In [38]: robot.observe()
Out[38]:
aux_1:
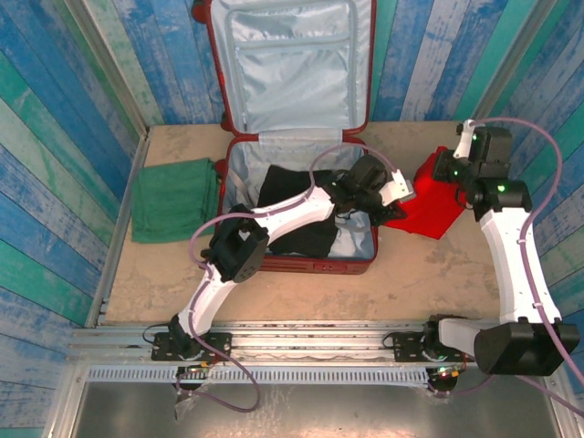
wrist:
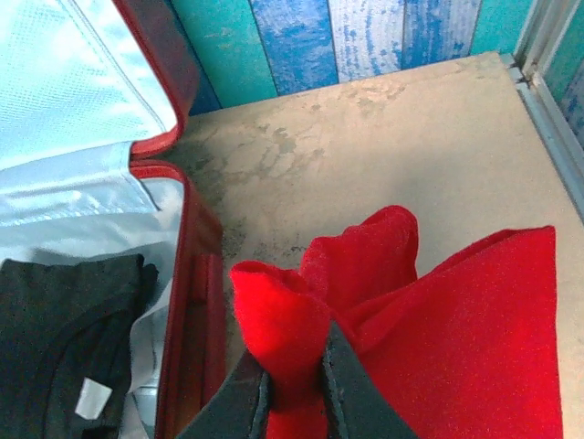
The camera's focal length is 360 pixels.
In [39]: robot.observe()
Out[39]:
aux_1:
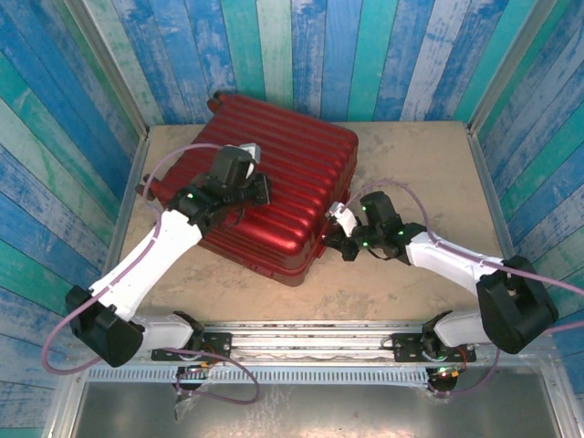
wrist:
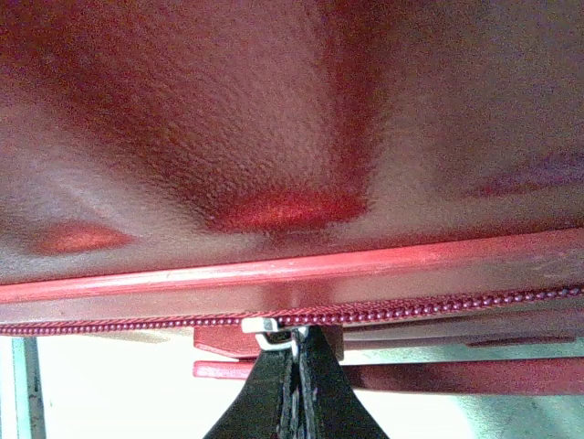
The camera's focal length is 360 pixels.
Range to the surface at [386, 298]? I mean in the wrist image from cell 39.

about 7.0 cm

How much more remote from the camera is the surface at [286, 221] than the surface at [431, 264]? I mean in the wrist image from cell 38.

about 6.1 cm

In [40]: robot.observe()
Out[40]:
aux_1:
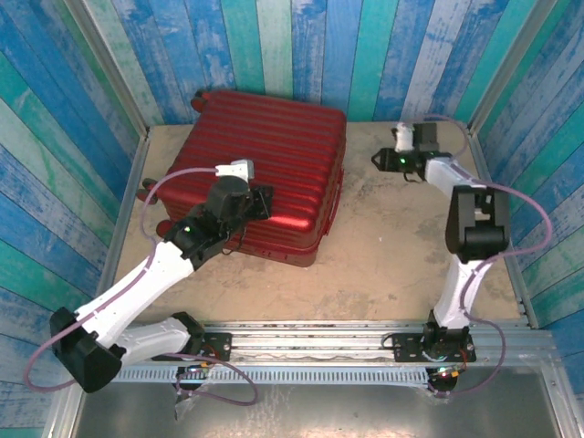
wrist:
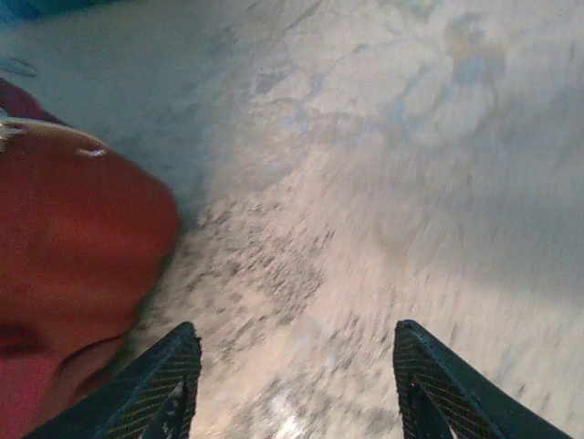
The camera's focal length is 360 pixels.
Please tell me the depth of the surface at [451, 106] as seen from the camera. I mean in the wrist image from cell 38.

about 46.7 cm

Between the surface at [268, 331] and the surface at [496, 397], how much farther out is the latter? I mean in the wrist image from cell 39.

about 8.1 cm

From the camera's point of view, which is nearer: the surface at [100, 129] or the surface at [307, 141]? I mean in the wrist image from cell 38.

the surface at [100, 129]

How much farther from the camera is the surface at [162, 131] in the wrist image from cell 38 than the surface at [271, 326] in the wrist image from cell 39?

29.4 cm

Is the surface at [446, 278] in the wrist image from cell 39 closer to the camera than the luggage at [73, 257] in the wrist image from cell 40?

yes

